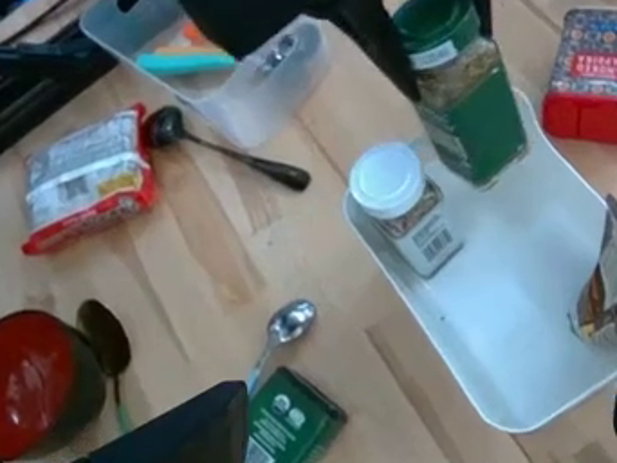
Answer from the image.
- Where, left or right, would the white-capped jar located at (403,197) be in a left-right mirrored copy of the picture?
- Left
- Which side of centre, left or right, is the only one the white-capped jar located at (403,197) is present in?
- Right
- To move the green-lidded spice jar located at (459,72) farther from the middle of the picture, which way would it have to go, left or right?
- Right
